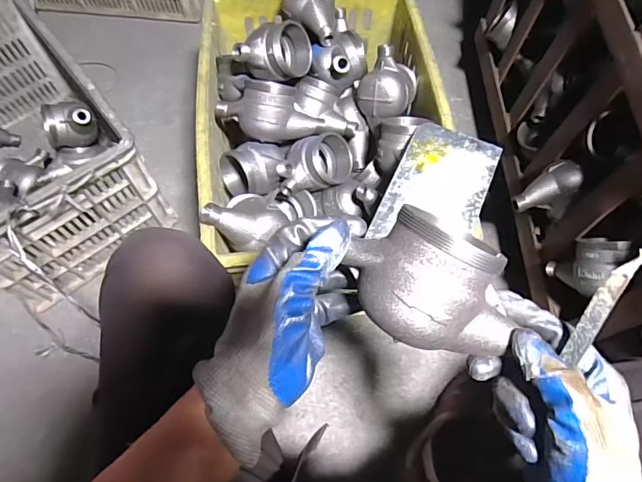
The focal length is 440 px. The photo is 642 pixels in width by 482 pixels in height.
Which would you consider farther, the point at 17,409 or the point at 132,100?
the point at 132,100

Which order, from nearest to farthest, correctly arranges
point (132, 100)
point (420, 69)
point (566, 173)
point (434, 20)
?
point (566, 173), point (420, 69), point (132, 100), point (434, 20)

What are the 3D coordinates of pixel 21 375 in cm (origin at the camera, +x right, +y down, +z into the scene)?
(-51.4, 23.1, 75.9)

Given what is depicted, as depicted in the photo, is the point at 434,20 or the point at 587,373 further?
the point at 434,20

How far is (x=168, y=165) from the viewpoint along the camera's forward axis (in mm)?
978

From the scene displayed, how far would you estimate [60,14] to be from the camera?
3.750 feet

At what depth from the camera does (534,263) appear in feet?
2.45

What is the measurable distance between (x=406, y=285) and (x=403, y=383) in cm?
56.1

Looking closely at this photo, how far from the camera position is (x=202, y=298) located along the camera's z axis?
0.39 m

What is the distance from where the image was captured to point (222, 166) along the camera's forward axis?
0.70 meters

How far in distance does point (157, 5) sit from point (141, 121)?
312 mm

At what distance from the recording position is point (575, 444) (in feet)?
0.85

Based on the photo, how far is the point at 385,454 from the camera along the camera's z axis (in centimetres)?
73.5

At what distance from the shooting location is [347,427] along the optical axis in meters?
0.76

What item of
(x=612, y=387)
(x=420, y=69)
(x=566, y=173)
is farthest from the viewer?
(x=420, y=69)

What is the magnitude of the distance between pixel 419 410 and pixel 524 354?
52.9cm

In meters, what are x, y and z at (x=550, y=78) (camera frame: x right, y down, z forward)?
(0.368, -0.261, 0.711)

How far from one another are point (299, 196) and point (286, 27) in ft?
0.84

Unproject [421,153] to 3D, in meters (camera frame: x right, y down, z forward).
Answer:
(0.137, -0.120, 0.607)

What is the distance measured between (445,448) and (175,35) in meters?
0.98

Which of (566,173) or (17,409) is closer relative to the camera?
(566,173)

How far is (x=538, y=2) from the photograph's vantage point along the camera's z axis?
73.6 centimetres

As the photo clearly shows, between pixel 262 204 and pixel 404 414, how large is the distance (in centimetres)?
44.6
